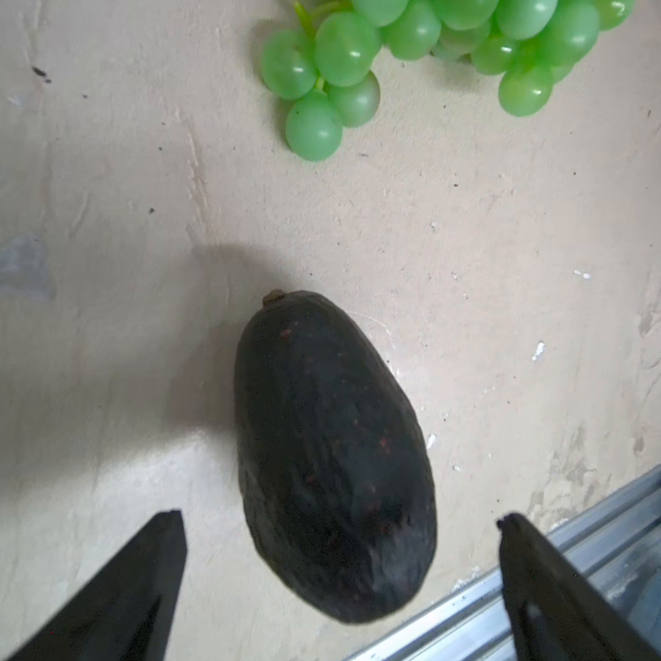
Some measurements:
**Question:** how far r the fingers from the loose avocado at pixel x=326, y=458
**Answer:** About 0.018 m.

